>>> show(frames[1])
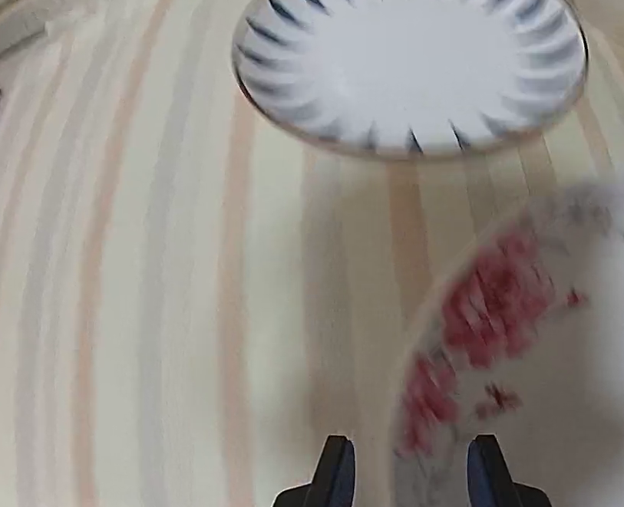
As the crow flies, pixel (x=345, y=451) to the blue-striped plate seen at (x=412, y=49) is 22.0 centimeters.
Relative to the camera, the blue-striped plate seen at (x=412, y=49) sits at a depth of 24.2 centimeters.
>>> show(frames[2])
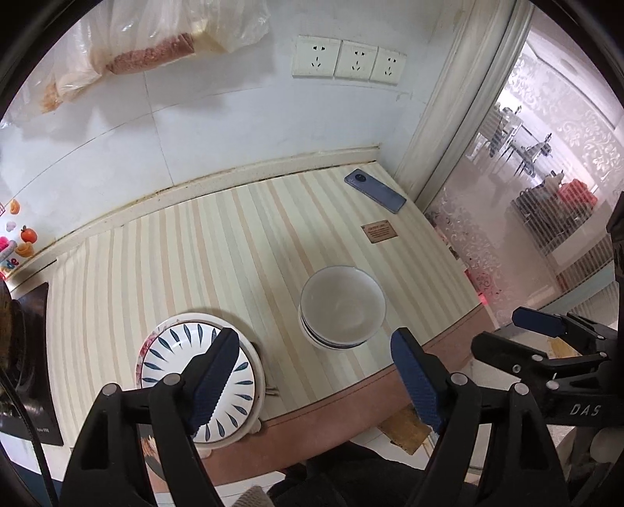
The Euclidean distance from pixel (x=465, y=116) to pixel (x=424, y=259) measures 36.1 centimeters.
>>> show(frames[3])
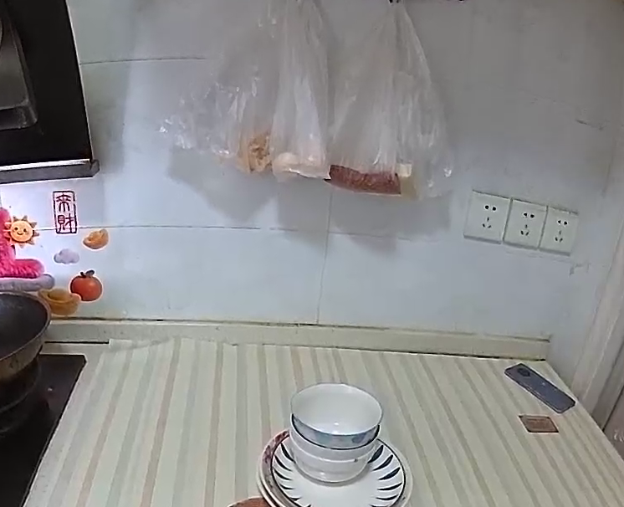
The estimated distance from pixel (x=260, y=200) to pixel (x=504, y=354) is 61.6 centimeters.
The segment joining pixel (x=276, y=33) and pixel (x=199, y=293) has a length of 48.9 centimeters.
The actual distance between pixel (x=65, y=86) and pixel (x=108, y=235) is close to 30.3 centimeters.
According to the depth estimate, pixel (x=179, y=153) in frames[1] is 24.2 centimeters from the camera.
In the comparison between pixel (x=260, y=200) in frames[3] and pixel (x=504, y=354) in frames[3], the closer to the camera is pixel (x=260, y=200) in frames[3].
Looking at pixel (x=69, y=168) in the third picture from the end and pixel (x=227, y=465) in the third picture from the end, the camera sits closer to pixel (x=227, y=465) in the third picture from the end.
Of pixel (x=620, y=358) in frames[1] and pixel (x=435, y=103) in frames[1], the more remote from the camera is pixel (x=435, y=103) in frames[1].
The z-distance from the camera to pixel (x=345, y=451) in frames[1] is 9.7 centimeters.
